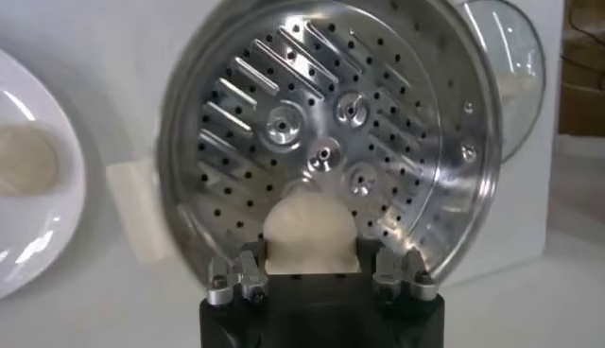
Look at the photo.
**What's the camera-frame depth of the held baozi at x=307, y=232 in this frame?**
about 23.5 cm

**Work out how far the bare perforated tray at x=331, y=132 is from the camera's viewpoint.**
about 31.5 cm

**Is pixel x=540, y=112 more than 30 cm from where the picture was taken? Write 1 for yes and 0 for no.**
1

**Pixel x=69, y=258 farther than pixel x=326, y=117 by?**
about 8.6 cm

